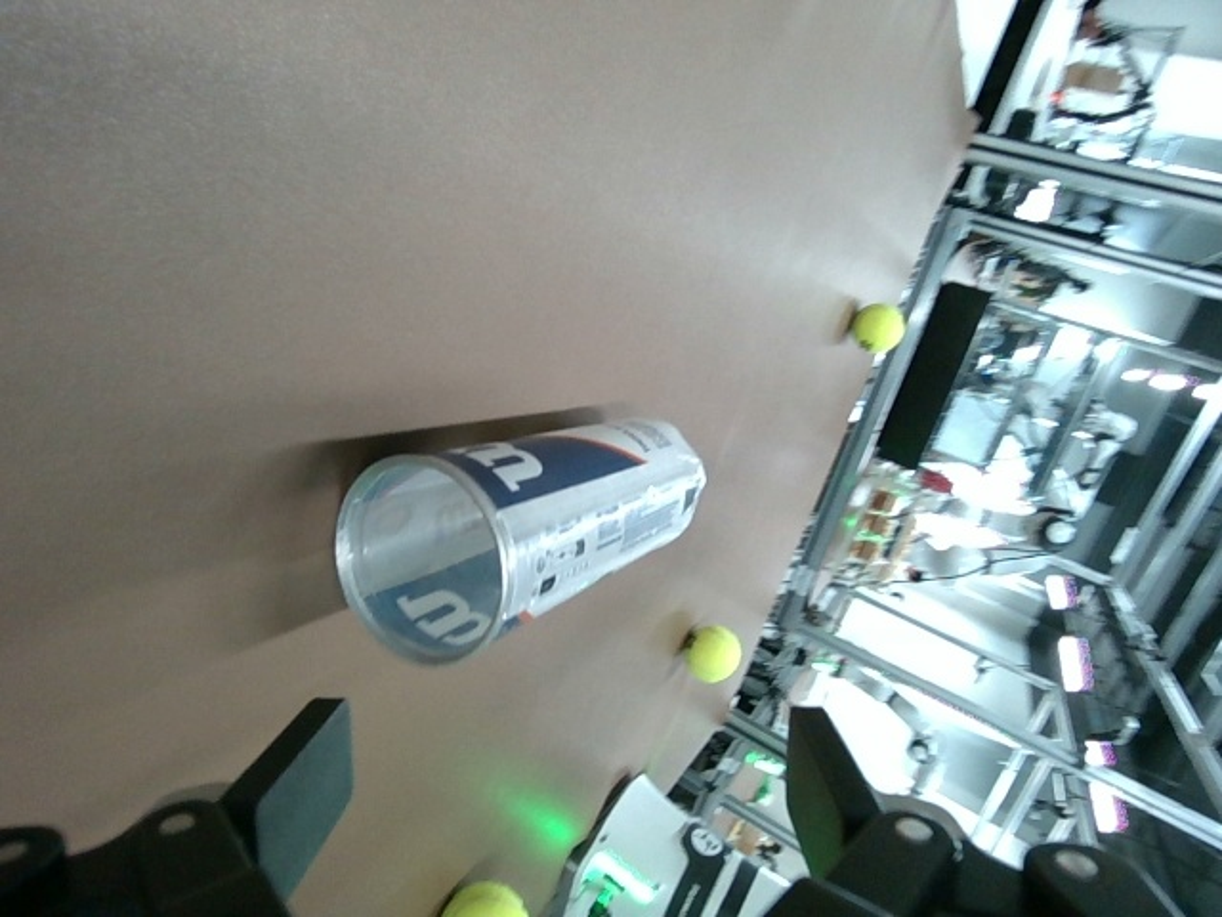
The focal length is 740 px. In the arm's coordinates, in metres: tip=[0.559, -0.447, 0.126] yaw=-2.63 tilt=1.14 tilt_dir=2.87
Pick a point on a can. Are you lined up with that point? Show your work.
Can: at (524, 539)
Going straight down, the gripper lands at: (193, 510)
Offset right in the picture ≈ 0.068 m
Offset up in the picture ≈ -0.043 m
Picture right, in the arm's axes = (cos(yaw), sin(yaw)) = (cos(-2.63), sin(-2.63)) = (-0.872, -0.490)
Picture up, in the arm's axes = (-sin(yaw), cos(yaw)) = (0.490, -0.872)
Move = offset right × picture right + offset up × picture up = 0.068 × (-0.872, -0.490) + (-0.043) × (0.490, -0.872) = (-0.080, 0.004) m
Goal = tip + move = (0.559, -0.447) + (-0.080, 0.004) = (0.479, -0.443) m
Length of the move = √((-0.080)² + 0.004²) = 0.080 m
Lined up (within 0.02 m)? 0.080 ≥ 0.02, so no
